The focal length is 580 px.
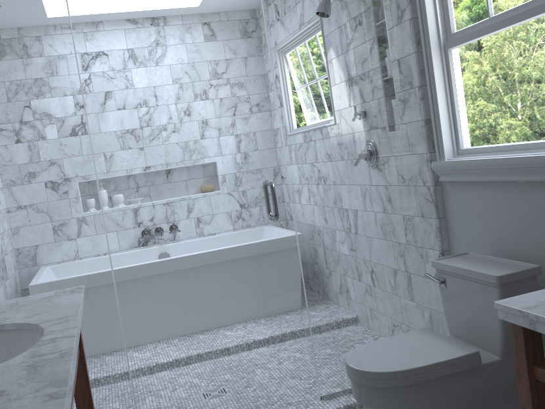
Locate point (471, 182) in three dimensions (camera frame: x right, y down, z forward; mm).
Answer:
(887, -97, 2595)

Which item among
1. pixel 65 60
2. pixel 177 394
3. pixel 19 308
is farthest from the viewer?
pixel 65 60

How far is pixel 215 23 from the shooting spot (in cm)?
747

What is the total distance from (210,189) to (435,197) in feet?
13.4

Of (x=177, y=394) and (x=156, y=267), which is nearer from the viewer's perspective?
(x=177, y=394)

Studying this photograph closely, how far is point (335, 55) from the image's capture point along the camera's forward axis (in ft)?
21.1

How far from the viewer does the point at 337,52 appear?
6.42 meters

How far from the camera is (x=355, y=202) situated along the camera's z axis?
5812mm

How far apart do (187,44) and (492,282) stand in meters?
5.94

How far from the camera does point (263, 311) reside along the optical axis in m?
5.70

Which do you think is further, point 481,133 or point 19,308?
point 481,133

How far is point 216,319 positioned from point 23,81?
147 inches

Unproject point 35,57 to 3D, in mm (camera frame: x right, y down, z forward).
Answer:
(-2852, -1760, 6915)

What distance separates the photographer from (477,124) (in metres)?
13.7

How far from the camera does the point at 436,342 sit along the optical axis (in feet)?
7.46

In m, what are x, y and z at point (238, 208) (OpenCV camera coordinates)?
(-0.39, 0.04, 6.64)

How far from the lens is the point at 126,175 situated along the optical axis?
256 inches

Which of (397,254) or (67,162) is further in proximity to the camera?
(67,162)

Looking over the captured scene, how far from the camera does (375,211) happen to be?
5634mm

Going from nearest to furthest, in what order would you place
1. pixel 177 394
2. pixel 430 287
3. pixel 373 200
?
1. pixel 177 394
2. pixel 430 287
3. pixel 373 200

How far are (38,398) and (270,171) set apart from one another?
5.86 m

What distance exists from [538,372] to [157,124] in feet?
18.9

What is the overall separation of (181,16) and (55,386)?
6.85 metres
